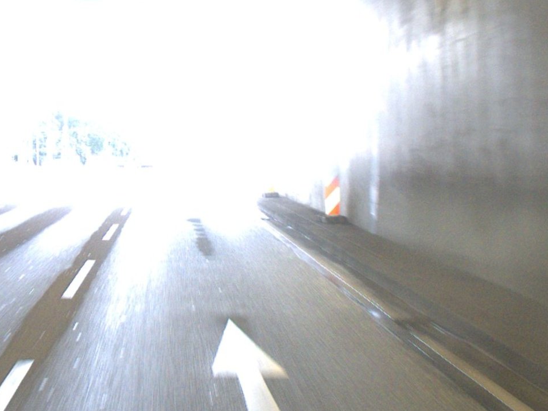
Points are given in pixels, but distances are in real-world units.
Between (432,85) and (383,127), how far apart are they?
2.88m

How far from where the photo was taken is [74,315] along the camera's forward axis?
8.35 metres

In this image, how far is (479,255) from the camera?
1034 cm

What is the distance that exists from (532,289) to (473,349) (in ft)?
6.53

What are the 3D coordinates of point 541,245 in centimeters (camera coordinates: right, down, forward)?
(244, 34, 878)

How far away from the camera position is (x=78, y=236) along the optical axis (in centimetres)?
1585

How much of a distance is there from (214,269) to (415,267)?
8.16ft

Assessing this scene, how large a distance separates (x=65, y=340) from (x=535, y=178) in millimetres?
4579

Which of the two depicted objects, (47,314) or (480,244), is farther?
(480,244)

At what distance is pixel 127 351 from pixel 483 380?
255 centimetres

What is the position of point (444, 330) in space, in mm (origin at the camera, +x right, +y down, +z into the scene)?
(1441, 1008, 8114)

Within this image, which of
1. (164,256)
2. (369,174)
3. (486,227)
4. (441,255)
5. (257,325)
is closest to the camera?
(257,325)

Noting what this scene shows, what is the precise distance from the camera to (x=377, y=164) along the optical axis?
15528 millimetres

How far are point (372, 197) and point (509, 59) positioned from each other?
259 inches

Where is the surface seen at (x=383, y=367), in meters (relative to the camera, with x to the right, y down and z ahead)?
(0.76, 1.07, 6.67)

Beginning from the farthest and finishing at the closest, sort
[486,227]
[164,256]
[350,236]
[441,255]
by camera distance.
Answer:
[350,236] → [164,256] → [441,255] → [486,227]

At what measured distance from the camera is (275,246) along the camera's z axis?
14.3 m

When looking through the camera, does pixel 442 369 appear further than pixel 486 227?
No

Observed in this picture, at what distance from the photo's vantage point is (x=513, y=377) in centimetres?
647

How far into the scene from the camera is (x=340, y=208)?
702 inches

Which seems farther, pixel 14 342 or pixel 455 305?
pixel 455 305

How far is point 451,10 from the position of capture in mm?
11237

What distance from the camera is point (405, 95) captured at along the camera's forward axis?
1357cm
